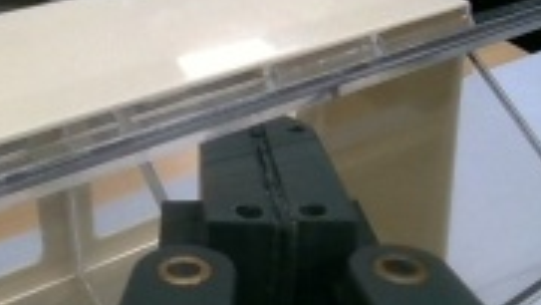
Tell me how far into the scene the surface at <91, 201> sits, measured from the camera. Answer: ~25.7 cm
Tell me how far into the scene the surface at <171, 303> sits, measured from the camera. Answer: ~6.7 cm
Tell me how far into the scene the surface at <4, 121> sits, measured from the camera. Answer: ~15.7 cm
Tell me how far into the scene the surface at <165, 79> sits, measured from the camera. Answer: ~17.9 cm
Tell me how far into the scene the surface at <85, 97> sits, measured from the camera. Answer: ~16.9 cm
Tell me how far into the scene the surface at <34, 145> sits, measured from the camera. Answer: ~15.6 cm
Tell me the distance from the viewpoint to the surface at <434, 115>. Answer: ~25.7 cm
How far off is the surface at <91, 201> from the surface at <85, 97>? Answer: ~9.7 cm
